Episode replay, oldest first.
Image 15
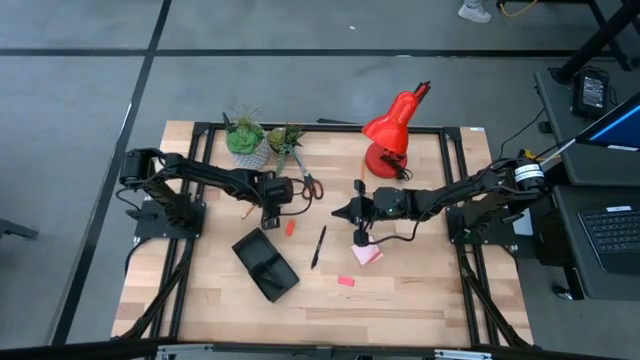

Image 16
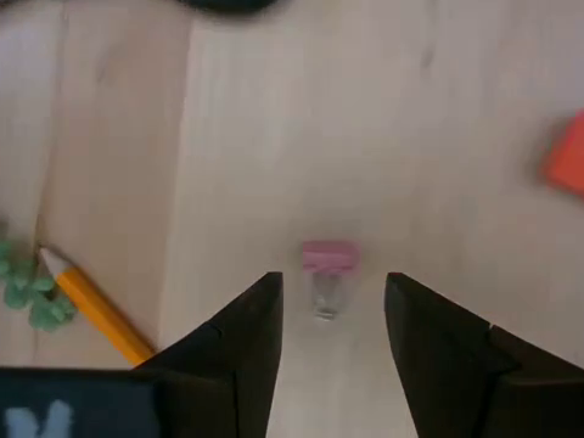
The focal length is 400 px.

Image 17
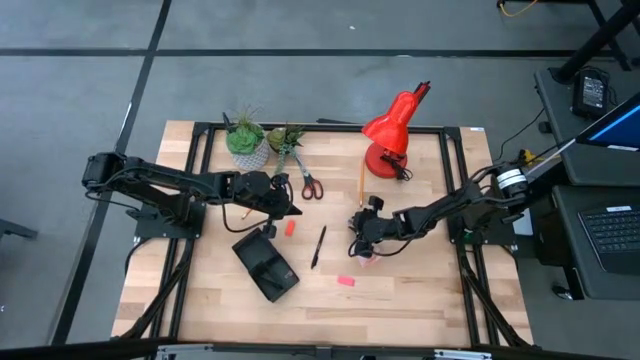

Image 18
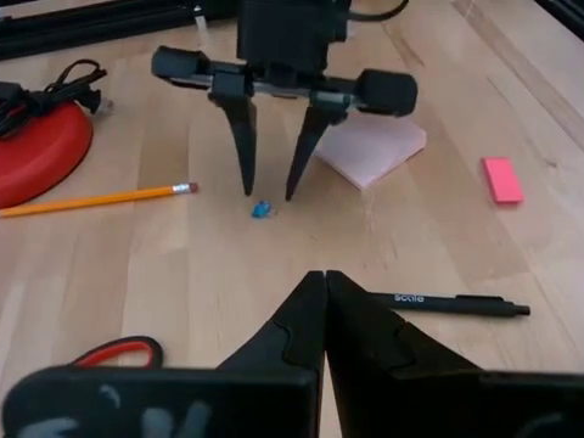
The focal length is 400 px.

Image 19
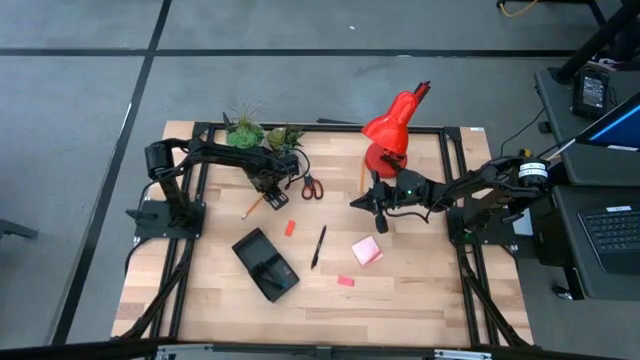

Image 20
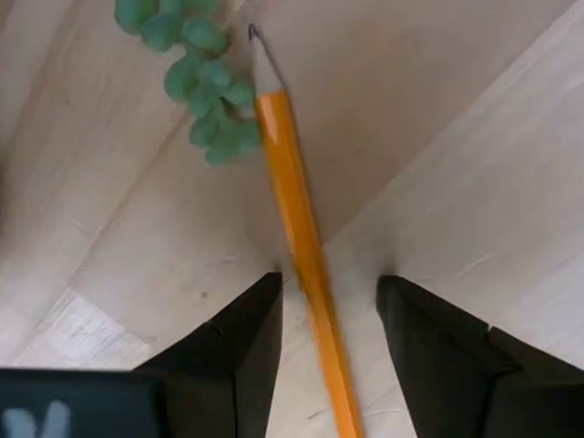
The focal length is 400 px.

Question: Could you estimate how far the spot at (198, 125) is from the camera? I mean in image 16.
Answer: 12.8 centimetres

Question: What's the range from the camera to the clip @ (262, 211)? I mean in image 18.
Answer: 31.8 centimetres

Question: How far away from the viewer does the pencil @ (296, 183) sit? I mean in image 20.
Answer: 8.2 centimetres

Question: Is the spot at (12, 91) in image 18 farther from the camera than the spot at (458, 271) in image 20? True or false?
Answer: true

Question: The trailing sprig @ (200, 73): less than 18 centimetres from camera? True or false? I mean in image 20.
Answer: true

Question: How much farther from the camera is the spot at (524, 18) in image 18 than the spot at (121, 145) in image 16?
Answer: 32.4 centimetres

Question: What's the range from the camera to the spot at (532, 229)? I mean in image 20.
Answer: 8.3 centimetres

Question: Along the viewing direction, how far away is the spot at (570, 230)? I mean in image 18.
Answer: 28.1 centimetres

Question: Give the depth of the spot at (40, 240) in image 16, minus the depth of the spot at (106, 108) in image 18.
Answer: -29.1 centimetres

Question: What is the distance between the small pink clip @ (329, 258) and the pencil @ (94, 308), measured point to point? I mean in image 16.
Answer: 8.1 centimetres

